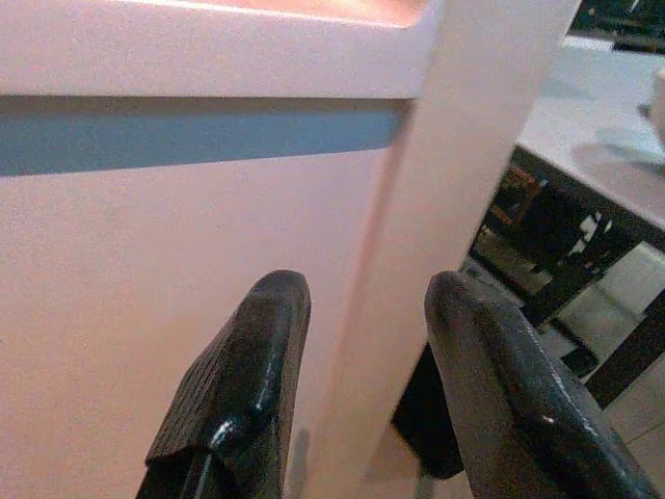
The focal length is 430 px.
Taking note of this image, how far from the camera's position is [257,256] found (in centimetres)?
28.0

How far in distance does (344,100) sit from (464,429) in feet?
0.625

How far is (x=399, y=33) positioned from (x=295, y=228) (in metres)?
0.131

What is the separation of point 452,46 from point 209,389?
0.222m

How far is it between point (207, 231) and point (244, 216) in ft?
0.077

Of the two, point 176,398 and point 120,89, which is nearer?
point 176,398

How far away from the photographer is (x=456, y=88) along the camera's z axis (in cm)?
24.4

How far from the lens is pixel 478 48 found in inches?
9.12

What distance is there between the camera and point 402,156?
26.5 cm

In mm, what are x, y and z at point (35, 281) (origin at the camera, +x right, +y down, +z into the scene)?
(-159, 16, 221)

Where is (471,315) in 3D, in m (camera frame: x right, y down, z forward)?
(0.024, 0.012, 0.076)

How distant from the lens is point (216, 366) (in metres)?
0.066

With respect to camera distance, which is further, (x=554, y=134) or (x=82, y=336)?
(x=554, y=134)

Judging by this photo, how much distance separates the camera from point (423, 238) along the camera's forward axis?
0.328 m

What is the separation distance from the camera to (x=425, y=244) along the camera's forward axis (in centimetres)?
33.4

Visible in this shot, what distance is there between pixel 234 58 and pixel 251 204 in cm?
9.0

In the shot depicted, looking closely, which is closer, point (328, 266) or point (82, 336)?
point (82, 336)

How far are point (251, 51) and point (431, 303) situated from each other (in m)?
0.141

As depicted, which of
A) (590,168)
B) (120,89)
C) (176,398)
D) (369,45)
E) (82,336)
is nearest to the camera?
(176,398)

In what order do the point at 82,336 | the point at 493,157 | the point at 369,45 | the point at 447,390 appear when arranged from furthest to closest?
the point at 493,157, the point at 82,336, the point at 369,45, the point at 447,390

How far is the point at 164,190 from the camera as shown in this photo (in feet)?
0.723

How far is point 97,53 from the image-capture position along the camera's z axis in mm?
158

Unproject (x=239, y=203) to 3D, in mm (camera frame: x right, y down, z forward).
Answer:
(-56, -27, 246)
